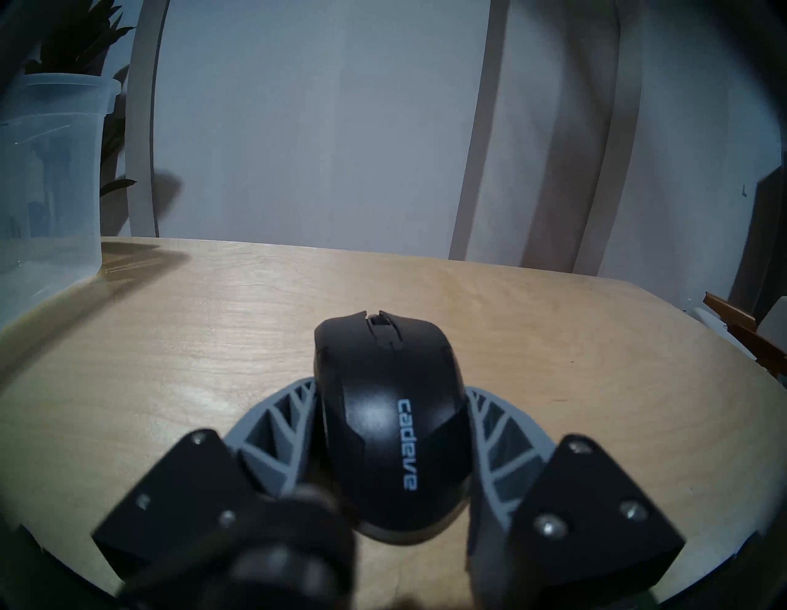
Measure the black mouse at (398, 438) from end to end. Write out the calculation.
True size: about 8.6 cm
Endpoints: (378, 314), (416, 541)
Apparent size = sqrt((416 - 378)^2 + (541 - 314)^2) = 230 px
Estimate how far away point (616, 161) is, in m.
1.272
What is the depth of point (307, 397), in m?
0.103
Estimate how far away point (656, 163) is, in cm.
120.5
